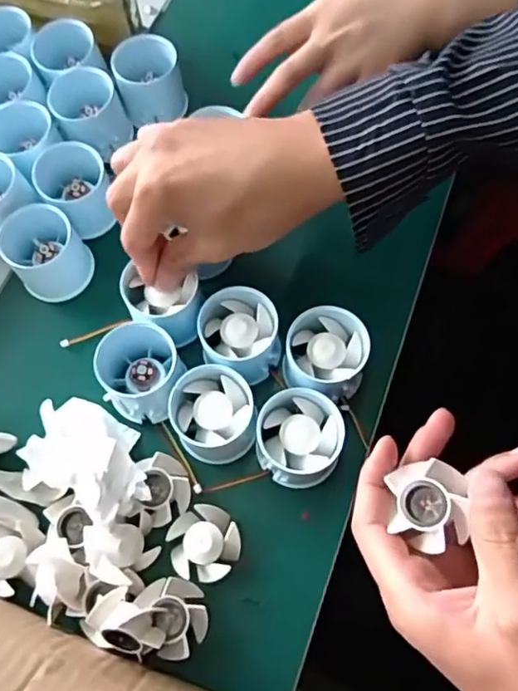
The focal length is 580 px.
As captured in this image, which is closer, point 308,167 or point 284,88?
point 308,167

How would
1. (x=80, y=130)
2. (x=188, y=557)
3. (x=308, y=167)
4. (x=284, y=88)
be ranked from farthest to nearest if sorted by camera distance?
1. (x=80, y=130)
2. (x=284, y=88)
3. (x=188, y=557)
4. (x=308, y=167)

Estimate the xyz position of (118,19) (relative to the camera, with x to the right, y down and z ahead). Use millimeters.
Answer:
(-115, -263, 458)

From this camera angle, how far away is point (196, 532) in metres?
0.355

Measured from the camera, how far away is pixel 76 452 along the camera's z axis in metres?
0.340

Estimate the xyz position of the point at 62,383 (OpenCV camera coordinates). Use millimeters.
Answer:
(-141, 27, 407)

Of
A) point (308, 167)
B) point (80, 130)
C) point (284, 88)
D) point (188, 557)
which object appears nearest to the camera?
point (308, 167)

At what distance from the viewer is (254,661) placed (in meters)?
0.344

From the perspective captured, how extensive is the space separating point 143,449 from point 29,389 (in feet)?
0.311

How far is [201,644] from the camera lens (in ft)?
1.128

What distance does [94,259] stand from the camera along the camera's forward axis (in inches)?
17.60

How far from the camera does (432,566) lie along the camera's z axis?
0.287m

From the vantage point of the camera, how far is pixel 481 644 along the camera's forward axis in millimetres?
255

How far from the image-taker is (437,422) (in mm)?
311

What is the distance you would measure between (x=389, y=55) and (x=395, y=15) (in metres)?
0.023

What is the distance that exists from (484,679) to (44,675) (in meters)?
0.206

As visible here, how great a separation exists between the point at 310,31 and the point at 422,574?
33.6 centimetres

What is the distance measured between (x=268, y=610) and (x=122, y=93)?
39.6cm

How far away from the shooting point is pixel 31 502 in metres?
0.372

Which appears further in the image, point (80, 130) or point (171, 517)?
point (80, 130)

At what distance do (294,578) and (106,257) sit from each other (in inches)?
10.77

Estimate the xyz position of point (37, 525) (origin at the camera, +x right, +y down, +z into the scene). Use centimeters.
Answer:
(-14.3, 11.5, 36.6)

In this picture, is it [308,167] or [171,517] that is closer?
[308,167]
